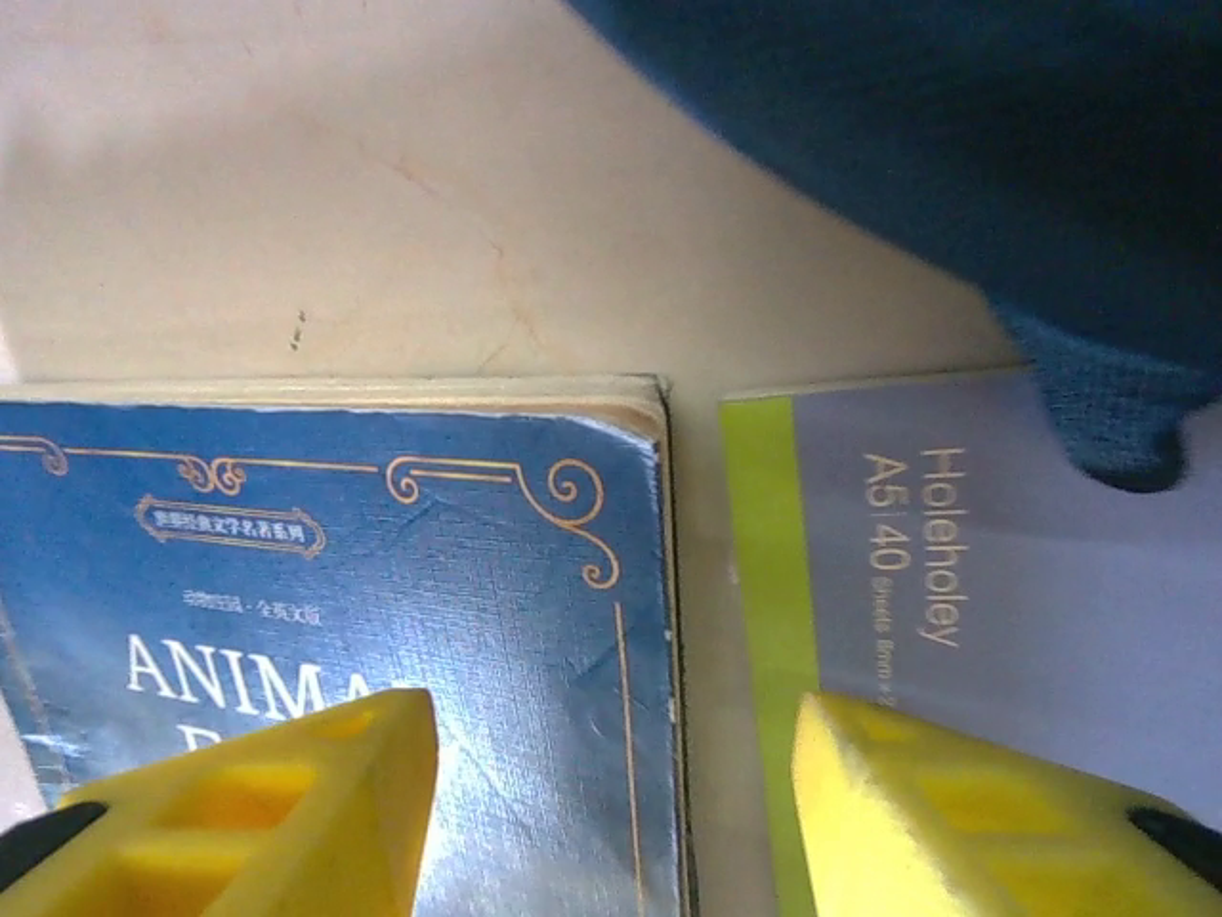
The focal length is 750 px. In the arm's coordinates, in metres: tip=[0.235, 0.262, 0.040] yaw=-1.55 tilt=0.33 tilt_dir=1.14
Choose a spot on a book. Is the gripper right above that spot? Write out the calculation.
Book: pixel (235, 558)
Going straight down, the gripper lands at: (633, 694)
Gap right in the picture ~ -0.068 m
Gap up in the picture ~ 0.007 m
Picture right, in the arm's axes = (cos(yaw), sin(yaw)) = (cos(-1.55), sin(-1.55)) = (0.021, -1.000)
Picture up, in the arm's axes = (-sin(yaw), cos(yaw)) = (1.000, 0.021)
Move = gap right * picture right + gap up * picture up = -0.068 * (0.021, -1.000) + 0.007 * (1.000, 0.021) = (0.006, 0.068) m
New position = tip + move = (0.235, 0.262) + (0.006, 0.068) = (0.241, 0.330) m
Length of the move = sqrt(0.006**2 + 0.068**2) = 0.068 m
Lined up (within 0.02 m)? 0.068 >= 0.02, so no
